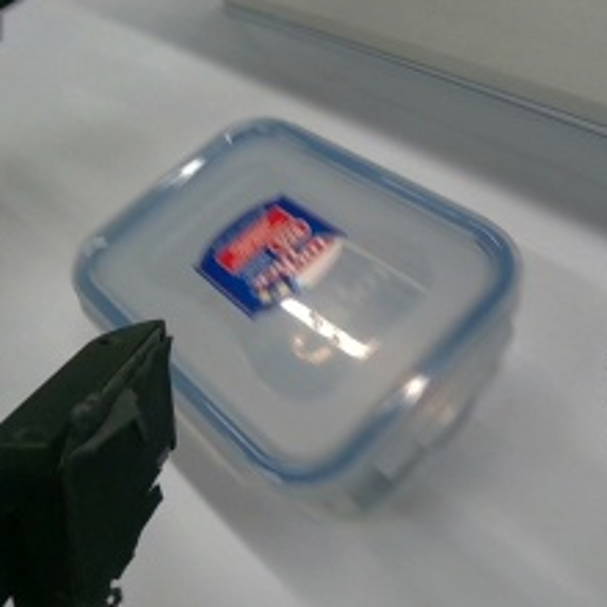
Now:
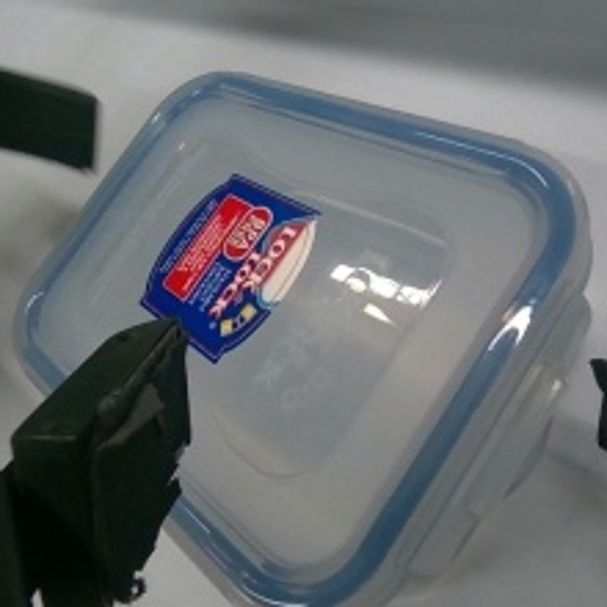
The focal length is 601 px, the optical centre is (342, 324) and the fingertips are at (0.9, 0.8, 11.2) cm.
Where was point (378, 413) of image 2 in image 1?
[363, 371]
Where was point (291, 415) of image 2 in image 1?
[302, 360]
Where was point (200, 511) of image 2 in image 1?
[223, 412]
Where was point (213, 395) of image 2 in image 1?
[245, 338]
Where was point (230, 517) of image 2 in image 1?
[245, 418]
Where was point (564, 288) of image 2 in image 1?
[500, 315]
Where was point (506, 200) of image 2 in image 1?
[472, 253]
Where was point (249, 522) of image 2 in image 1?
[260, 422]
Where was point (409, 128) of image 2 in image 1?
[412, 191]
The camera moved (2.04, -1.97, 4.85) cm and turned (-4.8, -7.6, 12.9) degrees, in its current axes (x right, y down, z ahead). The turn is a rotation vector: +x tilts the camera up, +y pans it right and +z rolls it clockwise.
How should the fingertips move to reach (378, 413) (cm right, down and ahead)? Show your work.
In image 1: (363, 371)
Lens distortion: small
Corrected for the turn = (363, 371) rotated by (4.8, 7.6, -12.9) degrees = (447, 306)
Parallax in y = 306 − 413 = -107 px
Pixels from centre = 306 − 324 = -18 px
Depth = (focal length × move down − pixels from centre × move ahead) ÷ parallax = (601 × (-1.97) − (-18) × 4.85) ÷ (-107) = (-1183.97 − (-87.3)) ÷ (-107) = -1096.67 ÷ (-107) = 10.2 cm
Right of the camera = (x − centre x) × depth ÷ focal length = (378 − 342) × 10.2 ÷ 601 = 0.6 cm
Down from the camera = (y − centre y) × depth ÷ focal length = (413 − 324) × 10.2 ÷ 601 = 1.5 cm
From the fingertips = (right, down, depth) − fingertips = (0.6, 1.5, 10.2) − (0.9, 0.8, 11.2) = (-0.3, 0.7, -1.0) cm
Is that point where the fingertips would close? yes
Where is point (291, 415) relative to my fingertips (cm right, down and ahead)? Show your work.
In image 1: (302, 360)
Lens distortion: small
Corrected for the turn = (302, 360) rotated by (4.8, 7.6, -12.9) degrees = (385, 309)
Parallax in y = 309 − 415 = -106 px
Pixels from centre = 309 − 324 = -15 px
Depth = (focal length × move down − pixels from centre × move ahead) ÷ parallax = (601 × (-1.97) − (-15) × 4.85) ÷ (-106) = (-1183.97 − (-72.75)) ÷ (-106) = -1111.22 ÷ (-106) = 10.5 cm
Right of the camera = (x − centre x) × depth ÷ focal length = (291 − 342) × 10.5 ÷ 601 = -0.9 cm
Down from the camera = (y − centre y) × depth ÷ focal length = (415 − 324) × 10.5 ÷ 601 = 1.6 cm
From the fingertips = (right, down, depth) − fingertips = (-0.9, 1.6, 10.5) − (0.9, 0.8, 11.2) = (-1.8, 0.8, -0.7) cm
Is that point where the fingertips would close? yes
